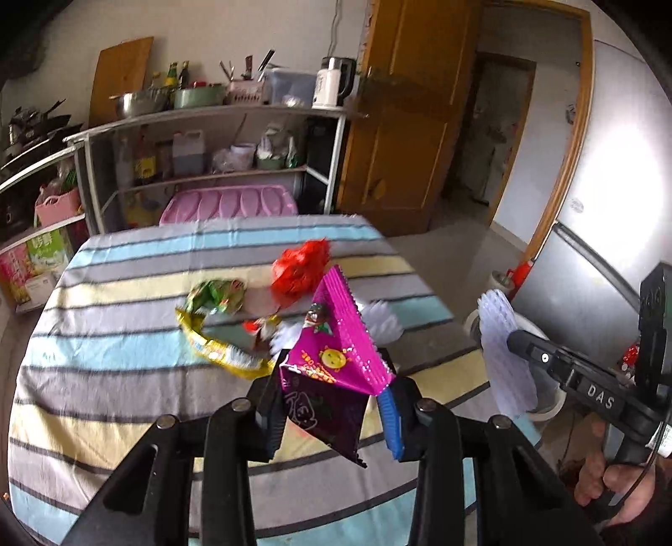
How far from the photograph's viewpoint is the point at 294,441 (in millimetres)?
177

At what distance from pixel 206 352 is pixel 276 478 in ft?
0.40

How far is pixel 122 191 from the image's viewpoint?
81.9cm

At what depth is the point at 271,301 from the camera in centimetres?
29.5

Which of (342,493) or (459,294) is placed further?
(459,294)

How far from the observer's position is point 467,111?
7.010 feet

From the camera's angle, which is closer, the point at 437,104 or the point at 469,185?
the point at 437,104

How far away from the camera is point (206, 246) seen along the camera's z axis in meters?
0.36

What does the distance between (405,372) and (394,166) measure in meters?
1.31

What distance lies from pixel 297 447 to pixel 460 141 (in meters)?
3.28

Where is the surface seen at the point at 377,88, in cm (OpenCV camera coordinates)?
(21.2, -94.0, 93.0)

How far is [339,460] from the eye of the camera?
6.68 inches

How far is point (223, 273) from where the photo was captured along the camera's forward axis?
32.0cm

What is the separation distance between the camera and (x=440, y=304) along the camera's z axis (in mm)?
339

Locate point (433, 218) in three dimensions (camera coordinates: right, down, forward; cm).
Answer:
(88.9, -61.8, 209.4)

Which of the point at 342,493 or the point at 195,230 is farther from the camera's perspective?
the point at 195,230

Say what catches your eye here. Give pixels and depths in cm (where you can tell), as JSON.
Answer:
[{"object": "green wrapper", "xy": [218, 296], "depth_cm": 24.2}, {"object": "striped table", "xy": [105, 357]}, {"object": "purple snack bag", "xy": [336, 357], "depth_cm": 9.7}, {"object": "red mesh bag", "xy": [300, 273]}, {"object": "fridge", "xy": [609, 209]}, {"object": "yellow wrapper", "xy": [222, 352], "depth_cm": 19.8}]

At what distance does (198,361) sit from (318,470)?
0.477 ft
